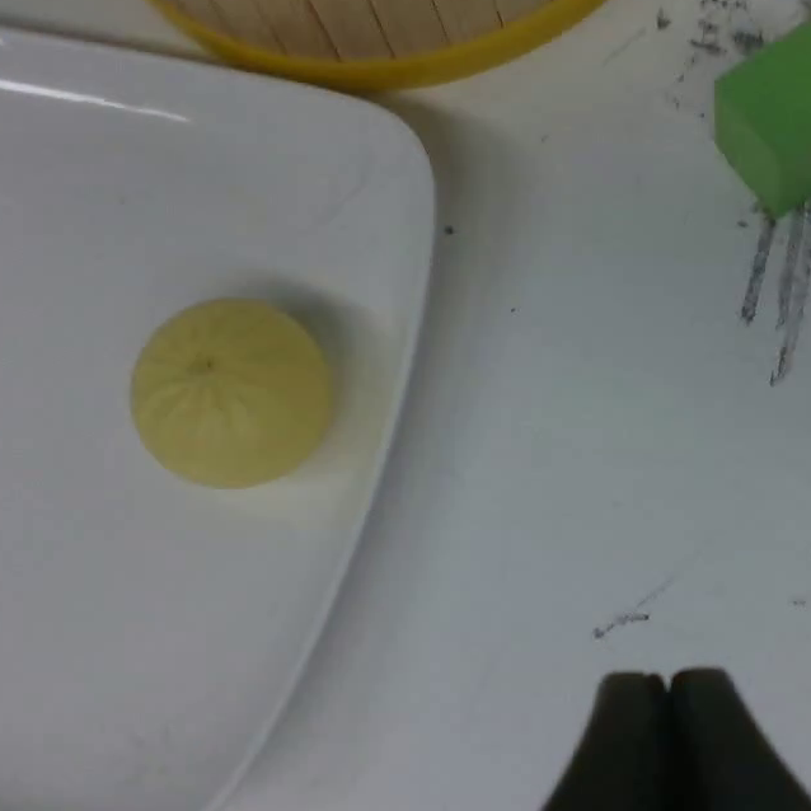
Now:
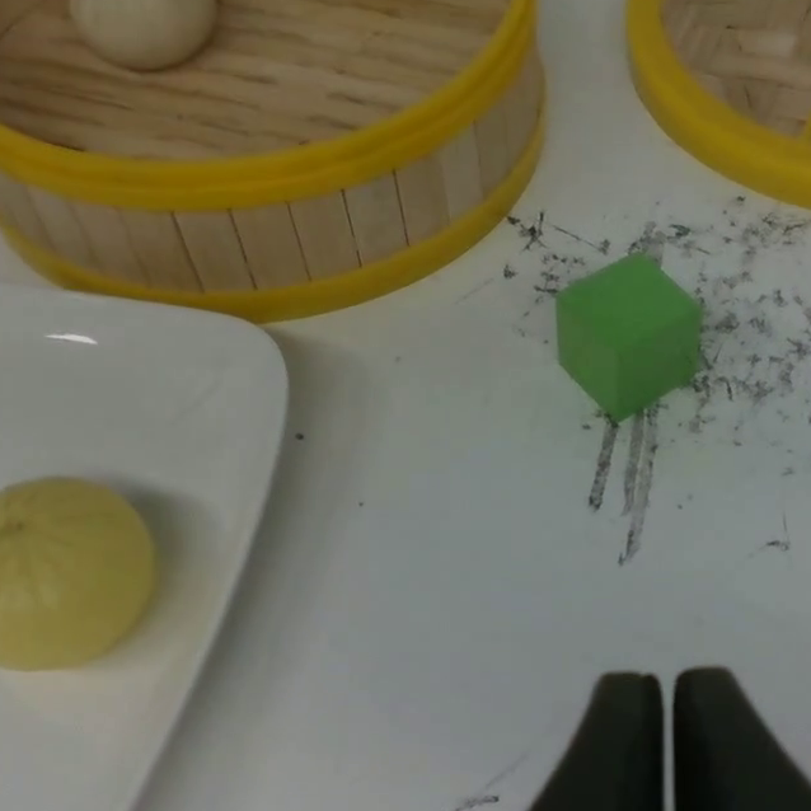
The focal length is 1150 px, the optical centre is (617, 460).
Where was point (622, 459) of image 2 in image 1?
[778, 264]
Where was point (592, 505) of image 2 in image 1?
[745, 317]
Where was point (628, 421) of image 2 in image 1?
[787, 218]
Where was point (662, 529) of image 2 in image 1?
out of view
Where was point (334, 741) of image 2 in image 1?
[498, 555]
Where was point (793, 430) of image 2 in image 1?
out of view
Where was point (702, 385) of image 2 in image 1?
out of view
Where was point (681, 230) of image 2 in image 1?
out of view
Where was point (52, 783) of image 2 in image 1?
[255, 585]
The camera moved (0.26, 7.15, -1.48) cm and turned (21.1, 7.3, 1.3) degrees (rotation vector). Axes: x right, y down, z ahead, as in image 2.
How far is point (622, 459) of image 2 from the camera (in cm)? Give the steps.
In image 1: (778, 264)
Lens distortion: small
With the camera's turn undone = (778, 264) rotated by (-21.1, -7.3, -1.3) degrees = (630, 691)
Shift in y = 691 − 459 = 232 px
Pixels from centre = 691 − 460 = 231 px
Depth = (focal length × move down − pixels from centre × move ahead) ÷ shift = (1150 × 7.15 − 231 × (-1.48)) ÷ 232 = (8222.5 − (-341.88)) ÷ 232 = 8564.38 ÷ 232 = 36.9 cm
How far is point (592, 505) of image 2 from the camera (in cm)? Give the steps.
In image 1: (745, 317)
Lens distortion: small
With the camera's turn undone = (745, 317) rotated by (-21.1, -7.3, -1.3) degrees = (599, 746)
Shift in y = 746 − 505 = 241 px
Pixels from centre = 746 − 460 = 286 px
Depth = (focal length × move down − pixels from centre × move ahead) ÷ shift = (1150 × 7.15 − 286 × (-1.48)) ÷ 241 = (8222.5 − (-423.28)) ÷ 241 = 8645.78 ÷ 241 = 35.9 cm
